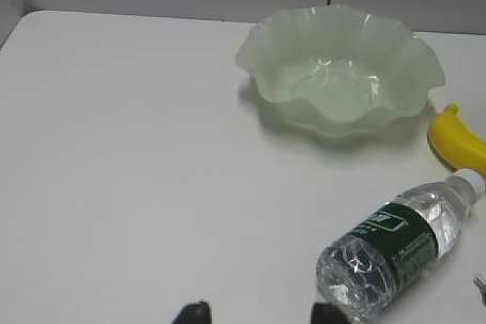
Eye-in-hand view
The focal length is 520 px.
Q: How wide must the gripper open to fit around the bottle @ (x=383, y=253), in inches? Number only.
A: 2.2
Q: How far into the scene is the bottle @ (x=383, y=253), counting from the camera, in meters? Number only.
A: 0.370
